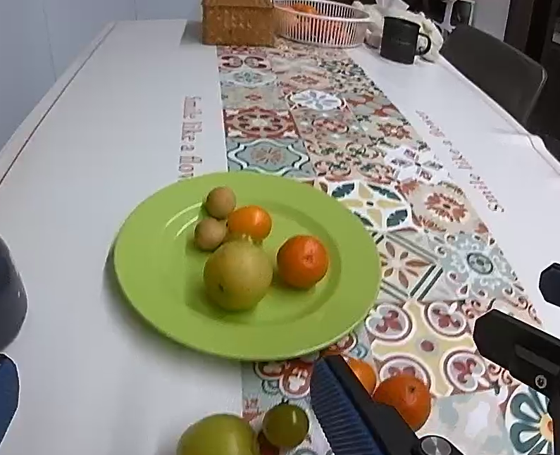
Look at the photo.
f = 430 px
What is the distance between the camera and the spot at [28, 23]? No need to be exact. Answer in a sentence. The distance from the camera to the spot at [28, 23] comes out to 1432 millimetres.
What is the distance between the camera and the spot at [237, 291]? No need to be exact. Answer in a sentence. The distance from the camera to the spot at [237, 291] comes out to 297 millimetres.
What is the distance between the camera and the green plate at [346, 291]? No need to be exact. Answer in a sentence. The distance from the camera to the green plate at [346, 291] comes out to 337 millimetres.
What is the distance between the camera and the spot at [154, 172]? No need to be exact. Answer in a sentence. The distance from the camera to the spot at [154, 172] comes out to 461 millimetres.
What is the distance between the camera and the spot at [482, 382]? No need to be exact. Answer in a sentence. The distance from the camera to the spot at [482, 382] comes out to 300 millimetres.
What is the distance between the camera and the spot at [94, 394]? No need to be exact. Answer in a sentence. The distance from the camera to the spot at [94, 394] comes out to 251 millimetres.
